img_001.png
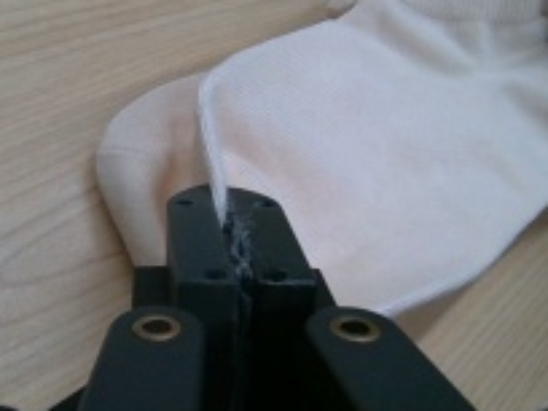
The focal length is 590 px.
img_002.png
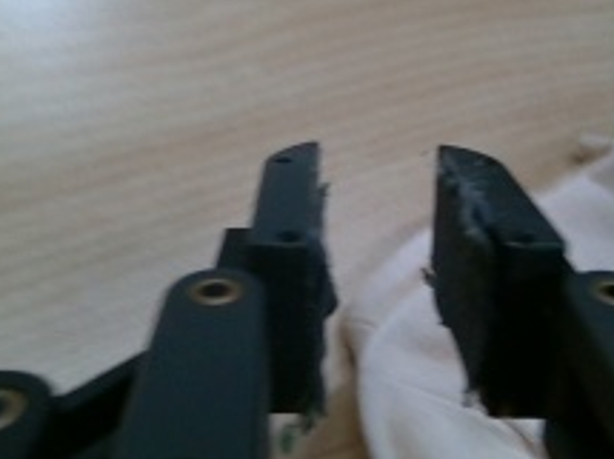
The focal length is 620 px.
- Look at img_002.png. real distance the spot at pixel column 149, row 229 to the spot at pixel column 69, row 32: 69 mm
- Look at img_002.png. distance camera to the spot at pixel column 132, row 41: 177 mm
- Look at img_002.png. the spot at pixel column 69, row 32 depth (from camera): 171 mm
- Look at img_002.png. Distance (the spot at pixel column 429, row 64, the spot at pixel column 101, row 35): 110 mm
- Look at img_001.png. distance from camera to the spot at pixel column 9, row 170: 128 mm
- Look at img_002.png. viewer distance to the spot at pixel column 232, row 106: 174 mm
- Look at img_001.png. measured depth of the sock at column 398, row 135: 180 mm
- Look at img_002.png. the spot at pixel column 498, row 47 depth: 236 mm
